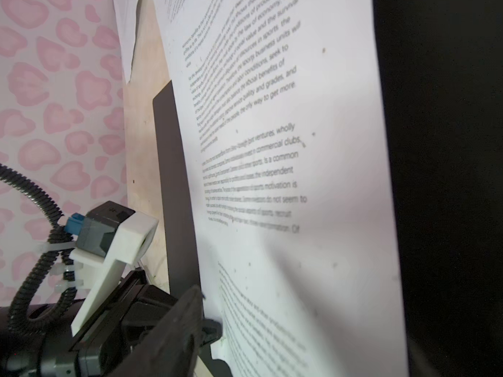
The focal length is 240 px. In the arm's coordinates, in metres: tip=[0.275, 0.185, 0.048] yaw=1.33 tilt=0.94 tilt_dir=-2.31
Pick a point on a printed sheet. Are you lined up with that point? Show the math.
Printed sheet: at (278, 113)
Where the gripper would land if lowered straight down: (343, 267)
Offset right in the image ≈ -0.016 m
Offset up in the image ≈ 0.070 m
Image right, in the arm's axes = (cos(yaw), sin(yaw)) = (cos(1.33), sin(1.33)) = (0.238, 0.971)
Image up, in the arm's axes = (-sin(yaw), cos(yaw)) = (-0.971, 0.238)
Move = offset right * image right + offset up * image up = -0.016 * (0.238, 0.971) + 0.070 * (-0.971, 0.238) = (-0.072, 0.001) m
New position = tip + move = (0.275, 0.185) + (-0.072, 0.001) = (0.203, 0.186) m
Length of the move = sqrt((-0.072)^2 + 0.001^2) = 0.072 m
Lined up (within 0.02 m)? 0.072 >= 0.02, so no
